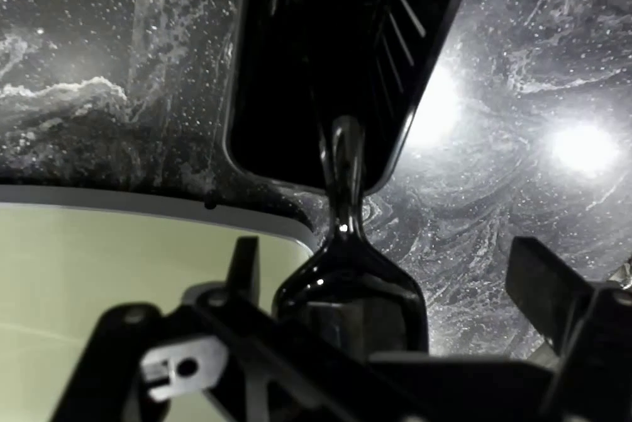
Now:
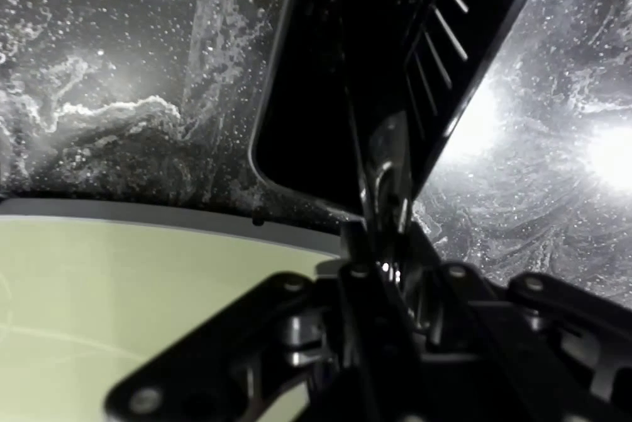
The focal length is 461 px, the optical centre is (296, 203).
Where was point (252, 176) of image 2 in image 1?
[203, 159]
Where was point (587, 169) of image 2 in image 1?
[527, 148]
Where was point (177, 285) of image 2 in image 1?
[127, 269]
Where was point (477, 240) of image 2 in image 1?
[427, 221]
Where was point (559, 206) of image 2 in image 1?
[503, 186]
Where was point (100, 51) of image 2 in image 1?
[40, 30]
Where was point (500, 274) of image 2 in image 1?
[450, 253]
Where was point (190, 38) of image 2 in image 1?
[132, 16]
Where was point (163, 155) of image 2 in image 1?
[111, 139]
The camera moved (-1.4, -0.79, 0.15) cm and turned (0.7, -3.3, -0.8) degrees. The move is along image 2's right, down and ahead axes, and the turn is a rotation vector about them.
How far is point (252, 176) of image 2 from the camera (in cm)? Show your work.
In image 1: (203, 159)
Lens distortion: small
Corrected for the turn = (203, 159) rotated by (-0.7, 3.3, 0.8) degrees = (231, 164)
Shift in x = 231 − 252 = -21 px
Pixels from centre = 231 − 296 = -65 px
Depth = (focal length × move right − pixels from centre × move ahead) ÷ shift = (461 × (-1.4) − (-65) × 0.15) ÷ (-21) = (-645.4 − (-9.75)) ÷ (-21) = -635.65 ÷ (-21) = 30.3 cm
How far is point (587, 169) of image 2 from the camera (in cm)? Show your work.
In image 1: (527, 148)
Lens distortion: small
Corrected for the turn = (527, 148) rotated by (-0.7, 3.3, 0.8) degrees = (562, 156)
Shift in x = 562 − 587 = -25 px
Pixels from centre = 562 − 296 = 266 px
Depth = (focal length × move right − pixels from centre × move ahead) ÷ shift = (461 × (-1.4) − 266 × 0.15) ÷ (-25) = (-645.4 − 39.9) ÷ (-25) = -685.3 ÷ (-25) = 27.4 cm
